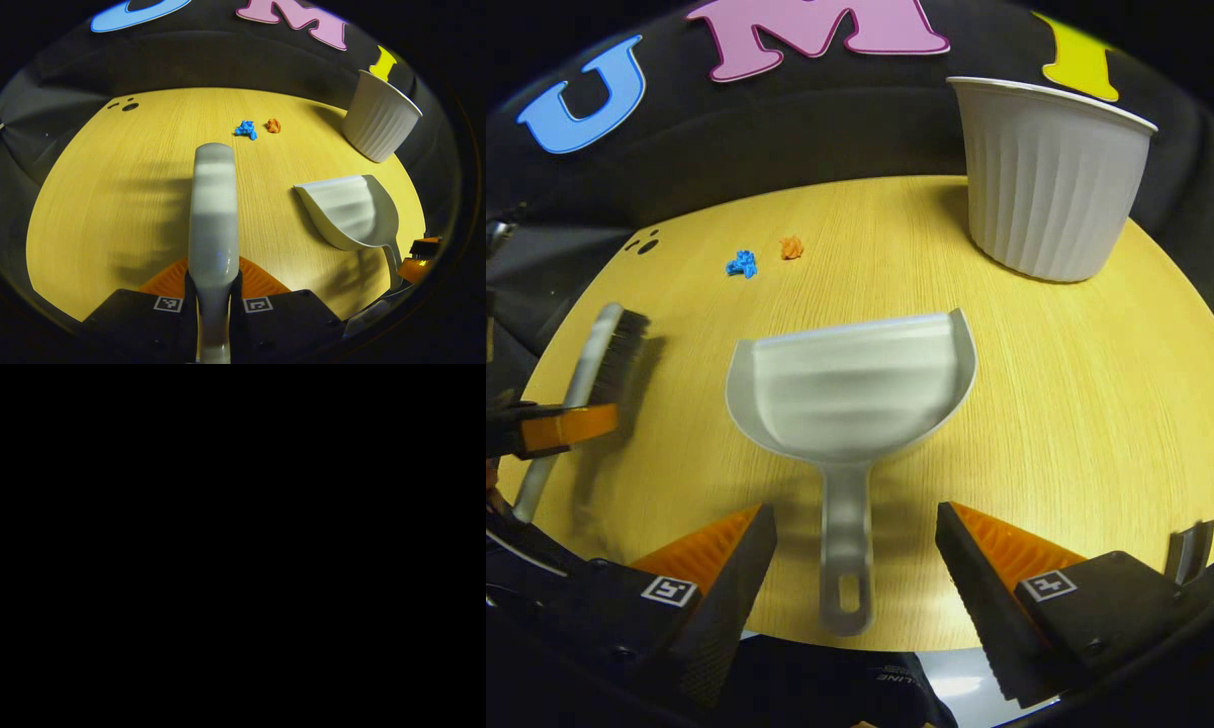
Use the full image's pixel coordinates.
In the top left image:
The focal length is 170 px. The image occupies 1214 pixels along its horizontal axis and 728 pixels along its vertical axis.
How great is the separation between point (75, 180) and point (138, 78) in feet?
1.45

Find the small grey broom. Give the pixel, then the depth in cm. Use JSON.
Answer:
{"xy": [214, 202], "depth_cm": 12.4}

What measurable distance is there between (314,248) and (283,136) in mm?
257

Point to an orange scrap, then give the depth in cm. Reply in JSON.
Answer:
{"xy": [273, 125], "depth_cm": 33.8}

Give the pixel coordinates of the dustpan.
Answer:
(351, 212)

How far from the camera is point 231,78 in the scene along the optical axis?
0.44 meters

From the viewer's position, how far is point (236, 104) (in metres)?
0.40

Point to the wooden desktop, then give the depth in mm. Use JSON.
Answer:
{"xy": [105, 202], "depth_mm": 175}

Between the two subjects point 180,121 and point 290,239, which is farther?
point 180,121

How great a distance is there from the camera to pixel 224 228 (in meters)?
0.12

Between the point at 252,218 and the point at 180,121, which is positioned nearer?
the point at 252,218

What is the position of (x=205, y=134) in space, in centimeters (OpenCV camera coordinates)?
(-7.1, -10.8, 30.0)

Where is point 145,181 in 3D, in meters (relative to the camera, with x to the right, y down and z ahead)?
(-0.145, -0.001, 0.212)

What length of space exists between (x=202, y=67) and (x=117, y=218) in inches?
20.83

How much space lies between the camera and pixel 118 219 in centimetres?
16.6

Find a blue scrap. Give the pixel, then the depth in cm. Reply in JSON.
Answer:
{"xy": [246, 130], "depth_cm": 30.5}

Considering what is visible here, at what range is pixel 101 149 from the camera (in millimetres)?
235

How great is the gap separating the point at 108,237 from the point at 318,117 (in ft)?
2.00

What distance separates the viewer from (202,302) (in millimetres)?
84

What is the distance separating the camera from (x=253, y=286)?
0.09 metres

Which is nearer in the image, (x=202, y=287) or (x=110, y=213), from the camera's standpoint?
(x=202, y=287)

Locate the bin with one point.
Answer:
[378, 119]

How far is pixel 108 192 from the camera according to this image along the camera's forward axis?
0.609 ft
